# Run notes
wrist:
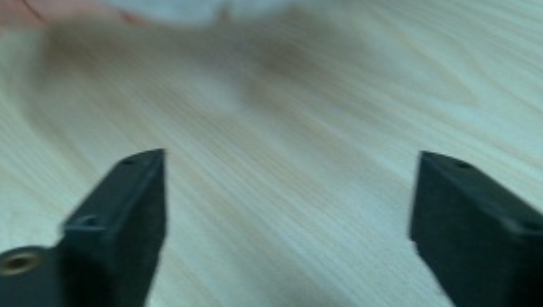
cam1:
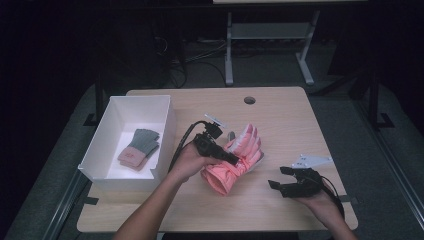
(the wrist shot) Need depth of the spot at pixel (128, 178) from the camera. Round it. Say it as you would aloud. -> eight centimetres
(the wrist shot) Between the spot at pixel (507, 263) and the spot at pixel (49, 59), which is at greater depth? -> the spot at pixel (49, 59)
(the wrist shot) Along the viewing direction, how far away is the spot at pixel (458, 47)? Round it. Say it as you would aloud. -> twenty centimetres
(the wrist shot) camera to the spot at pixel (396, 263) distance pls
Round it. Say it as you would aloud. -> fifteen centimetres
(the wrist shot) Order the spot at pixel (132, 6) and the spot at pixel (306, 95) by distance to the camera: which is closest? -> the spot at pixel (132, 6)
